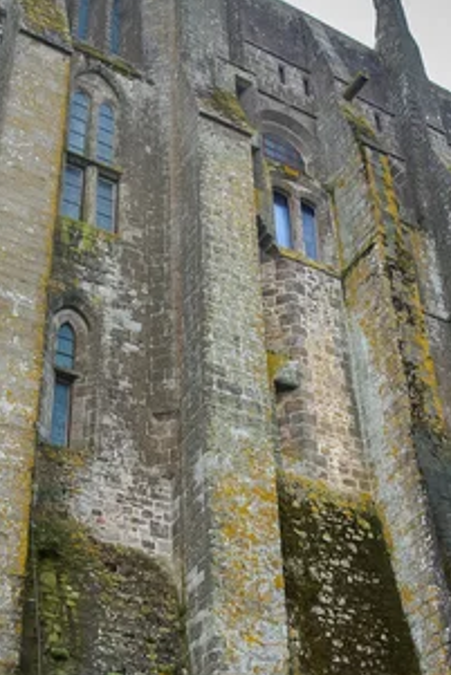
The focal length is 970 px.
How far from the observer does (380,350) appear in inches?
623

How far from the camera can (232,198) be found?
16047mm

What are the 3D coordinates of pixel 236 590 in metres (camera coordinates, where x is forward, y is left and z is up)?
(11.35, -0.13, -3.01)

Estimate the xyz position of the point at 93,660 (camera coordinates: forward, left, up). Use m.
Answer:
(10.75, 1.51, -3.64)

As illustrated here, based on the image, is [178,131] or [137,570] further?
[178,131]

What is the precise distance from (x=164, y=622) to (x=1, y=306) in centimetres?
436

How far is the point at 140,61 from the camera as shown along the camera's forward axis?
1970 centimetres

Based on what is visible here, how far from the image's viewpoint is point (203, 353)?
44.8 feet

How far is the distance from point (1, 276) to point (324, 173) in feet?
30.8

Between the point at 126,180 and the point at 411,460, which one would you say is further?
the point at 126,180

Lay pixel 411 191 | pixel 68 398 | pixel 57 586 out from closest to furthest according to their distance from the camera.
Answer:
pixel 57 586
pixel 68 398
pixel 411 191

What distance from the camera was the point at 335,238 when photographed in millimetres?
18672

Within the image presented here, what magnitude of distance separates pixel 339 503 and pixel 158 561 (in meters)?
3.34

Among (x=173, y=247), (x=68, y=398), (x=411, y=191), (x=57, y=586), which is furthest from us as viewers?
(x=411, y=191)

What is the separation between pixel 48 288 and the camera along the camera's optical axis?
536 inches

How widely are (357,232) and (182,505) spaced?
7238 mm

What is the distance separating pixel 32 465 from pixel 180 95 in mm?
9406

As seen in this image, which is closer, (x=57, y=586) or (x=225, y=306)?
(x=57, y=586)

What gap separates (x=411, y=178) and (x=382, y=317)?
7465 millimetres

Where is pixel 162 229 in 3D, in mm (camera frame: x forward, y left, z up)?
(16411, 1013, 1729)

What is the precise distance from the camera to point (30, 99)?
597 inches

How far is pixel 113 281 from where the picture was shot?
598 inches

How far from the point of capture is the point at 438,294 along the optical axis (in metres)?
19.7
